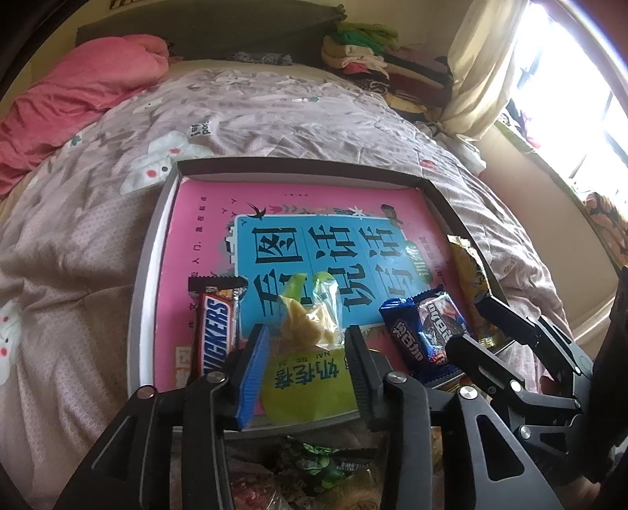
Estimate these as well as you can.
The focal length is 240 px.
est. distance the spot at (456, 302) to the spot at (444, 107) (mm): 1816
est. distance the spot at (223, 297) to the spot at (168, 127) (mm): 327
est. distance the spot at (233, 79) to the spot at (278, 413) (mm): 810
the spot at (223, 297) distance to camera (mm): 140
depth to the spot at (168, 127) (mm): 285
